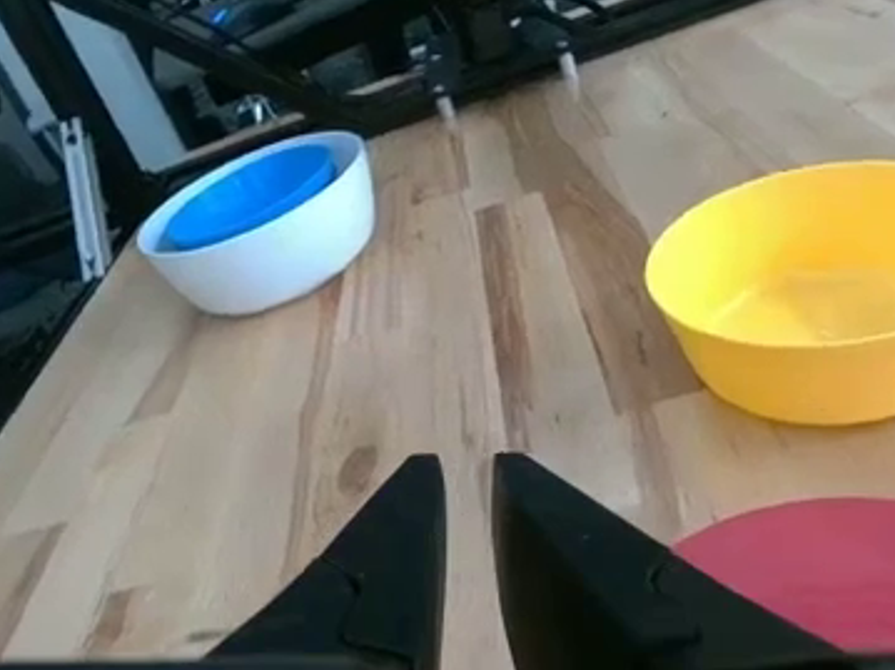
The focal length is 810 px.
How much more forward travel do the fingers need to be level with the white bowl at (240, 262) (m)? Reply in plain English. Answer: Approx. 0.374 m.
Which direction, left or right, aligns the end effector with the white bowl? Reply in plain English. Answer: The white bowl? left.
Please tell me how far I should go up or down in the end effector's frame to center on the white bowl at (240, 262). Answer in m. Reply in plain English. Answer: Move the gripper 0.068 m down.
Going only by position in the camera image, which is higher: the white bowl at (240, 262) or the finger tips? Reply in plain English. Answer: The white bowl at (240, 262) is higher in the camera image.
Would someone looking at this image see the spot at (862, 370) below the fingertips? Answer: No.
